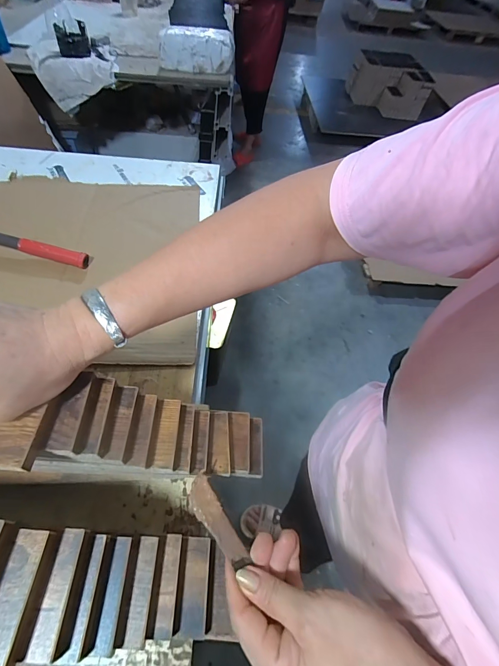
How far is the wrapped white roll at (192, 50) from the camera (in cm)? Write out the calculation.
Endpoints: (159, 48), (234, 53)
Physical size: about 25.0 cm
Size in the image = sqrt((234 - 159)^2 + (53 - 48)^2) = 75 px
Focal length: about 330 px
Depth = focal length * physical size / size in the image = 330 * 25.0 / 75 = 110.0 cm
